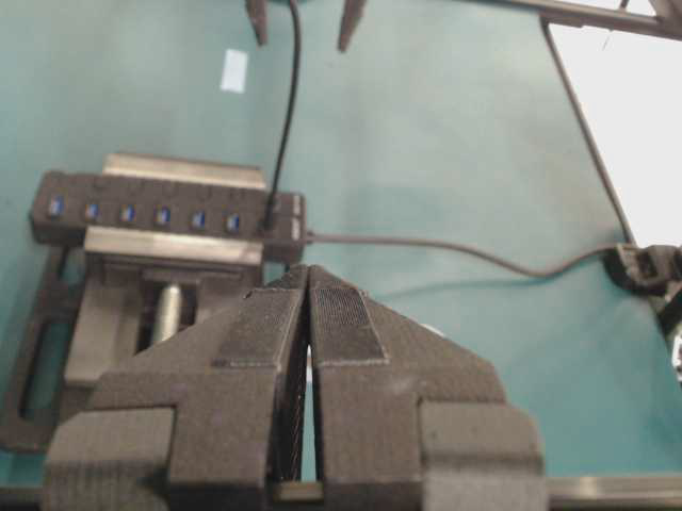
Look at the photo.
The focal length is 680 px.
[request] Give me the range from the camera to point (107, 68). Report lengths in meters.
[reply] Roughly 0.554 meters from the viewpoint.
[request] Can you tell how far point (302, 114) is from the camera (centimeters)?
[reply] Around 56.0 centimeters.
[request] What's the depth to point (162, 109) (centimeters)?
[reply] About 53.4 centimeters from the camera.
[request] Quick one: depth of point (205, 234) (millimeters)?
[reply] Depth: 392 millimeters.
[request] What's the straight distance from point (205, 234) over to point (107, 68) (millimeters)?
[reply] About 240 millimeters, straight-line.
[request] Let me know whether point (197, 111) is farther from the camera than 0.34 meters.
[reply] yes
